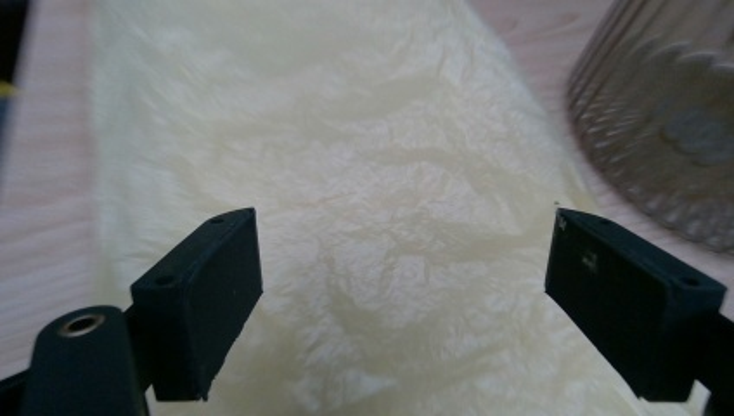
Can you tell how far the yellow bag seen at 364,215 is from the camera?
about 18cm
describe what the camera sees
A crinkled pale yellow, thin plastic-looking sheet or bag lies on a light wood-look surface between two black gripper fingers, with part of a clear ribbed container at the right.
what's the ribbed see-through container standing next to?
It's next to the crinkled pale yellow sheet or bag.
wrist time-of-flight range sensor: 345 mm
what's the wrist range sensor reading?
The wrist range sensor reads 345 mm.
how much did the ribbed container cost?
Can't tell its price from a photo.
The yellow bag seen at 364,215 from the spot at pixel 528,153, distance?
about 10cm
